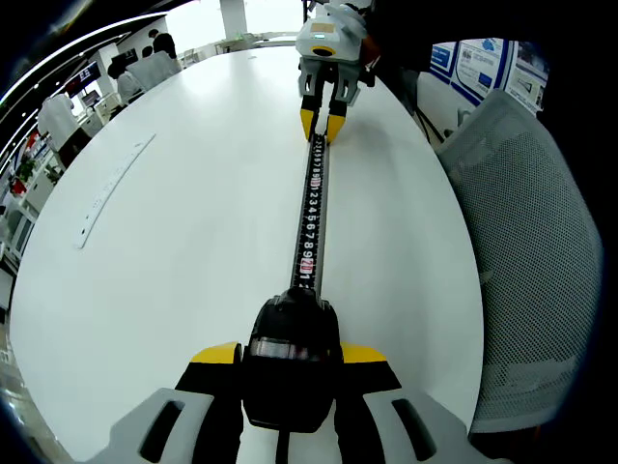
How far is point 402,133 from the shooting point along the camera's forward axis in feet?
0.98

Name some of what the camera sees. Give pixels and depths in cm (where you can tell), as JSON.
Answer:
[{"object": "grey mesh chair", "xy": [536, 250]}, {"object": "dark numbered blade", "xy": [311, 218], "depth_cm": 20.7}, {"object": "white power strip", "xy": [111, 188]}, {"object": "black tape measure case", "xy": [293, 356], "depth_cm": 7.7}]

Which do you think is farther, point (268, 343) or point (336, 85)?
point (336, 85)

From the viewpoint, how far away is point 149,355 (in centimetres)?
14.1

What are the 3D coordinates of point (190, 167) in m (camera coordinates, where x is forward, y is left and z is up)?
(0.260, 0.161, 0.117)

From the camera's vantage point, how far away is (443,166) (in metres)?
0.27

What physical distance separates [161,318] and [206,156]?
0.24m

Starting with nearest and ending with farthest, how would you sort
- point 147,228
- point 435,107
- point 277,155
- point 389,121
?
point 147,228
point 277,155
point 389,121
point 435,107

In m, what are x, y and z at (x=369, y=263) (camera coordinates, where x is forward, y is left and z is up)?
(0.186, -0.067, -0.016)

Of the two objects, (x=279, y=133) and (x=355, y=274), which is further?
(x=279, y=133)

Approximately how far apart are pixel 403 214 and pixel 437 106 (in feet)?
7.83

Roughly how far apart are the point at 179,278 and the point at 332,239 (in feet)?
0.52

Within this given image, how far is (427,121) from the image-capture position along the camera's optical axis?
171.0 cm

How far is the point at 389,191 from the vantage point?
0.23 m

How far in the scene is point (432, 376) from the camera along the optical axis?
130 millimetres

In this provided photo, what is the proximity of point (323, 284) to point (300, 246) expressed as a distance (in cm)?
4.3

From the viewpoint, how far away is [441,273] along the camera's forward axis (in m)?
0.18

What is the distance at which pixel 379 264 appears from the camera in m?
0.18
